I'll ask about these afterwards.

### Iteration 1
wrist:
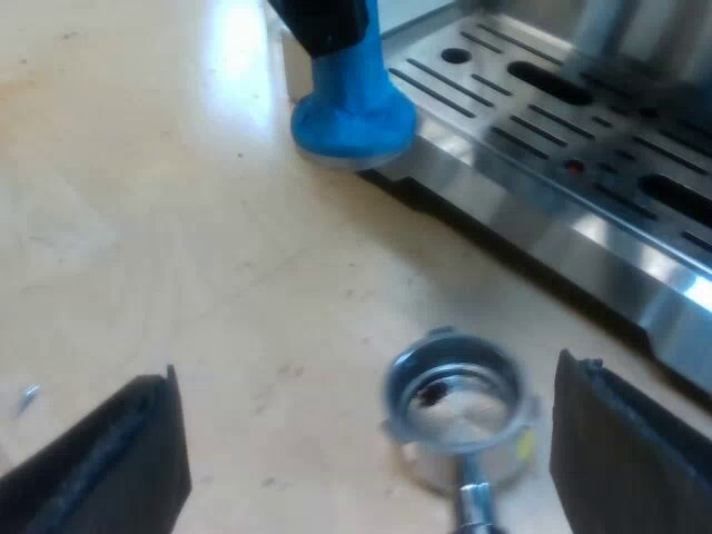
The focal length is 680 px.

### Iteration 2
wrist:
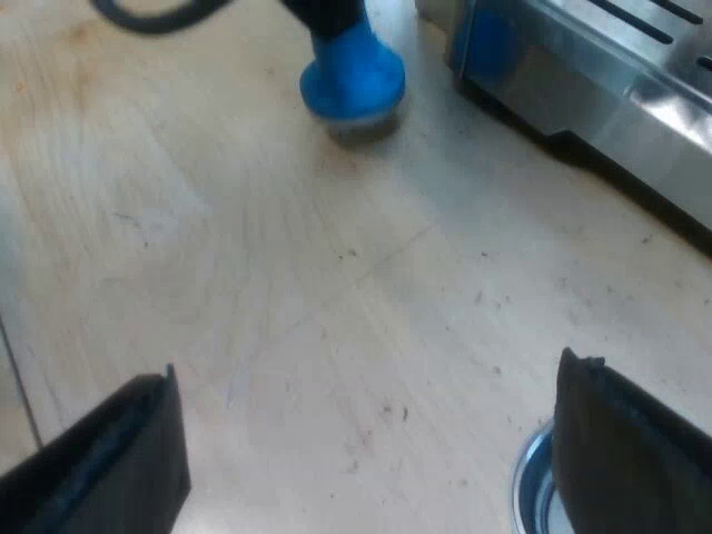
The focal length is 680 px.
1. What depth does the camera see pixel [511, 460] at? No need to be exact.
234 mm
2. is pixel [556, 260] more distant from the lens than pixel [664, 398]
Yep
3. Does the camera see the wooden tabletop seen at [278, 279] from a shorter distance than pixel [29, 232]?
Yep
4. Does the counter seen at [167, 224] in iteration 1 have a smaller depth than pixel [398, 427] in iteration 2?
Nope
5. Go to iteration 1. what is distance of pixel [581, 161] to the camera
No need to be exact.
342 mm
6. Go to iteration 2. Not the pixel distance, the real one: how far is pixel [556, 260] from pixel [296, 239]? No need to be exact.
114 mm
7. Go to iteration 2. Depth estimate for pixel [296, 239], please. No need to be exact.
307 mm
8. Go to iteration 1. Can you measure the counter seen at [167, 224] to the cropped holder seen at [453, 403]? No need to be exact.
197 mm
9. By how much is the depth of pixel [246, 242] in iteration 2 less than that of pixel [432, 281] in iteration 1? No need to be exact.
51 mm
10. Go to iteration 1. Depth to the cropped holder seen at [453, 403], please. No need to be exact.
311 mm
